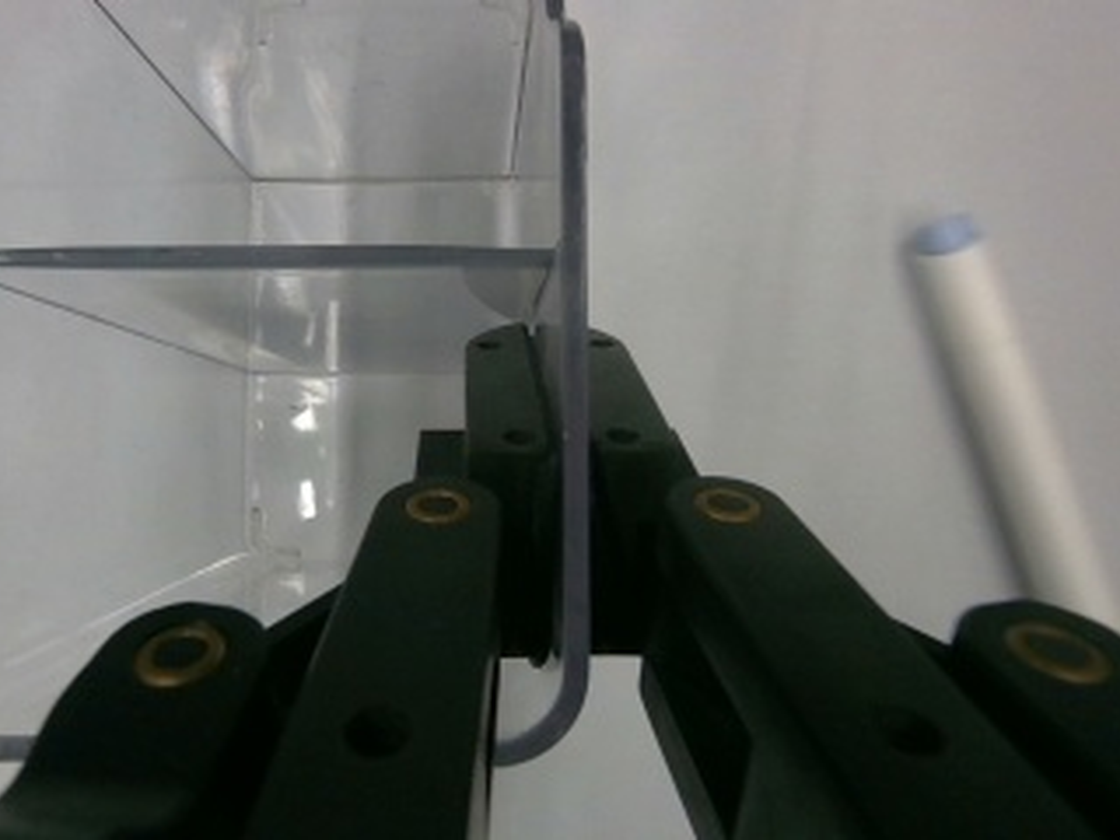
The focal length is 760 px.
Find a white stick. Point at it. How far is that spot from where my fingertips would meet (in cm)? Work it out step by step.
Where the fingertips would meet: at (550, 433), depth ~ 11.2 cm
White stick: at (1020, 453), depth ~ 16.2 cm
Ahead = object depth - fingertip depth = 16.2 - 11.2 = 5.0 cm
Right of the fingertips ~ 10.5 cm
Down from the fingertips ~ 0.5 cm
Straight-line distance = sqrt(ahead**2 + right**2 + down**2) = sqrt(5.0**2 + 10.5**2 + 0.5**2) = 11.6 cm
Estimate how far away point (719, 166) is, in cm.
17.6
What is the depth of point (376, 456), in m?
0.194
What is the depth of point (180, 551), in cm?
16.9
